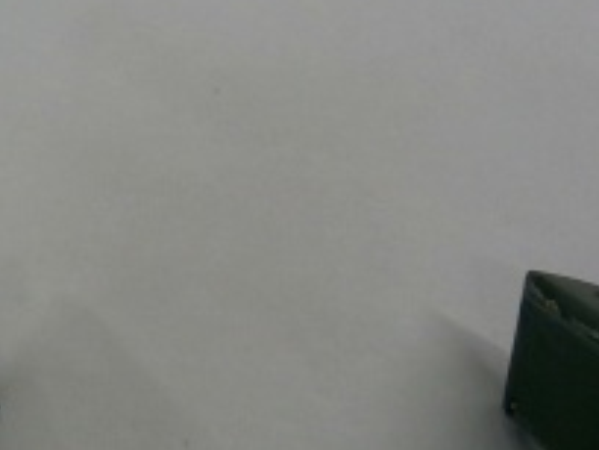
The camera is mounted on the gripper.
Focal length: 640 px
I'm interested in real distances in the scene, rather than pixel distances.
- distance from the spot at (283, 254) to the spot at (201, 195): 0.8 inches
- which farther the spot at (597, 160) or the spot at (201, 195): the spot at (597, 160)
- camera range to the spot at (36, 180): 4.7 inches
- estimated depth of the spot at (471, 248): 5.1 inches
- the spot at (597, 160) to the spot at (83, 198) dist: 4.2 inches
